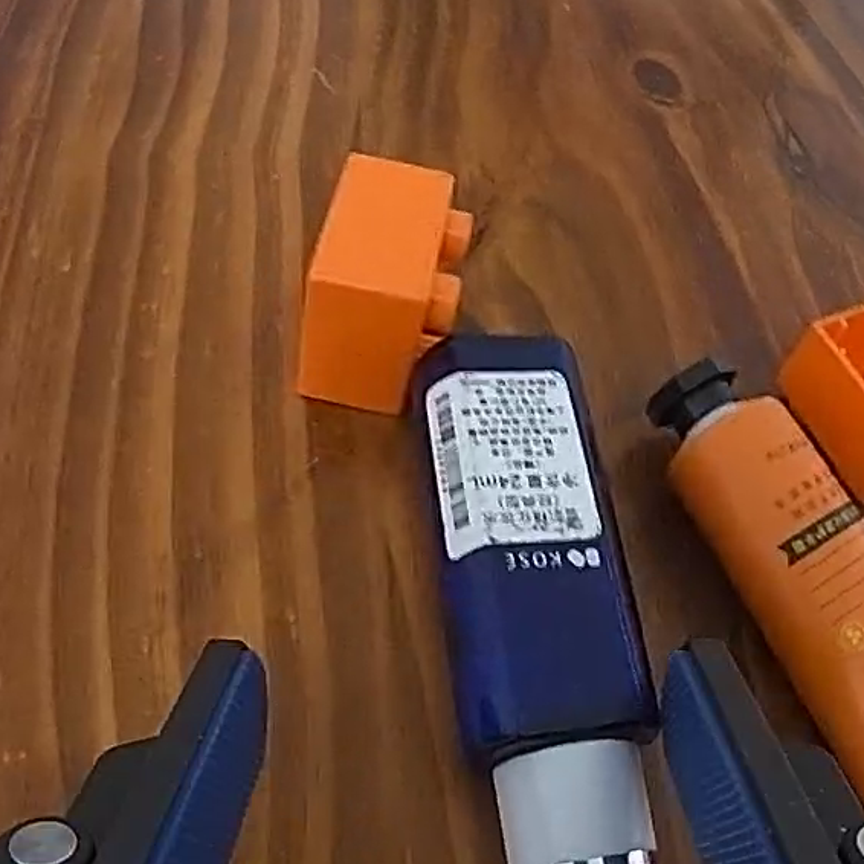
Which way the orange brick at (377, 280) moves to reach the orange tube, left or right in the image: right.
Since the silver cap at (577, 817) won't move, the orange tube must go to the left in the image to meet it.
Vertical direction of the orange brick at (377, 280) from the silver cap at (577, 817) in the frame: up
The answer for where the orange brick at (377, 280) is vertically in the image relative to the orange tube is up.
